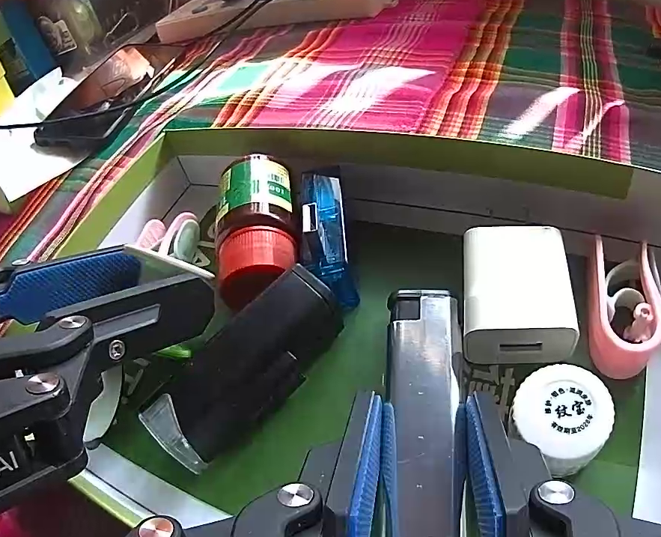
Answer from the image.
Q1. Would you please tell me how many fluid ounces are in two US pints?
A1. There are 32 US fluid ounces in two US pints.

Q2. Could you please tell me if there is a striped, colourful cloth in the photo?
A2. Yes, there is.

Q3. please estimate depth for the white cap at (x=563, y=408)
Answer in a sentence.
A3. The estimated depth of the white cap at (x=563, y=408) from the camera is 0.098 metres.

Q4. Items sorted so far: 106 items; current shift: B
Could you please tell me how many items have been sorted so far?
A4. 106 items

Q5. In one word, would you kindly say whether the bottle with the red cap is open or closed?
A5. Closed

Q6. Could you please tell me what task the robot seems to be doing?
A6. Picking up small items

